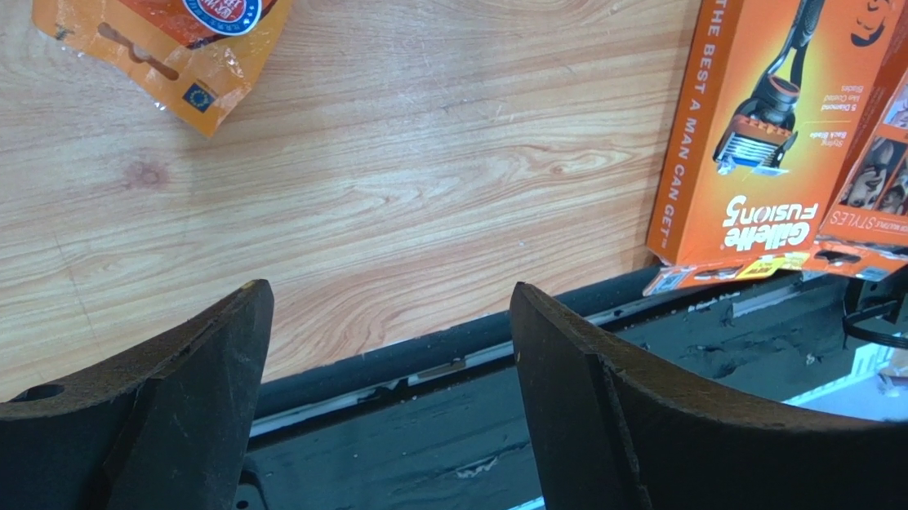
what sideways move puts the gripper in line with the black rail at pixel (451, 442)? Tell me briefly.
35 mm to the right, more or less.

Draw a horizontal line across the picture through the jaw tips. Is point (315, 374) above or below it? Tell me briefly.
Point (315, 374) appears below the jaw tips in the picture.

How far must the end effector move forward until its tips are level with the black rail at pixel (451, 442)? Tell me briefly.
About 22 mm, forward only.

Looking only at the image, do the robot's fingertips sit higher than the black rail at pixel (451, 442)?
Yes.

